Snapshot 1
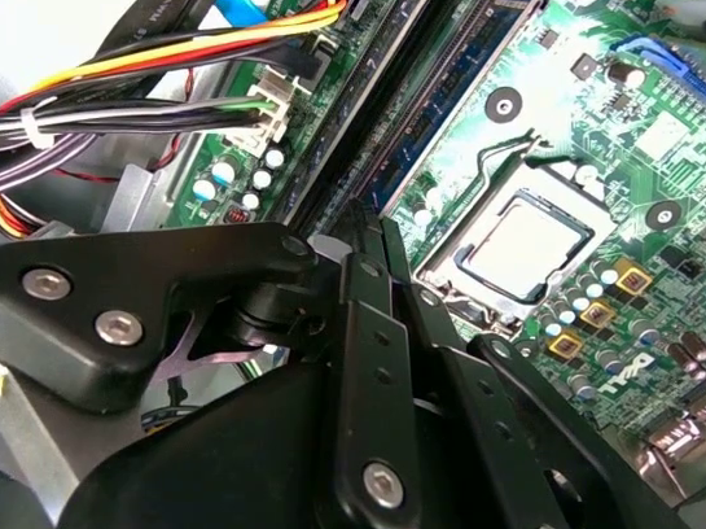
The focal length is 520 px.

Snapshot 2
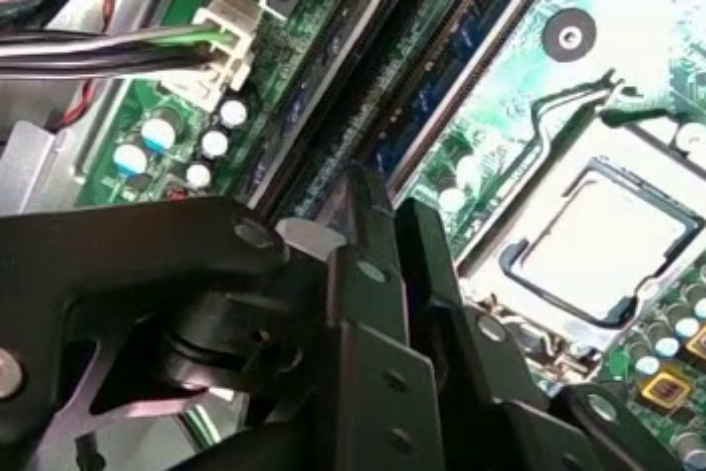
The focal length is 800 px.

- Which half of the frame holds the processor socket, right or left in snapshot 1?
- right
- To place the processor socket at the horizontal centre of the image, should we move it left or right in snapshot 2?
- left
